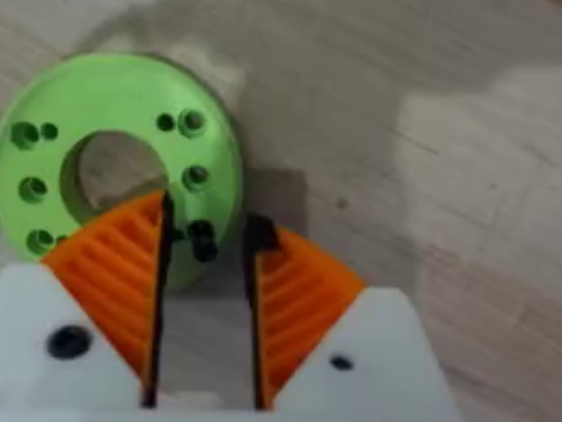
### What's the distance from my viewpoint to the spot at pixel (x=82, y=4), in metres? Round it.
0.20

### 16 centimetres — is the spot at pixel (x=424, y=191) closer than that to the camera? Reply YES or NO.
NO

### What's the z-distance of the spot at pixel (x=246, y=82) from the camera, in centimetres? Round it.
21

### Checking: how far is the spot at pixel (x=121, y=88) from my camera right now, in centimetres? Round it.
20

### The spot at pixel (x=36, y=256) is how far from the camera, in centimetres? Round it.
20

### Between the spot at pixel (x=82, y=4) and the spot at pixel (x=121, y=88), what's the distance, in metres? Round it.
0.04

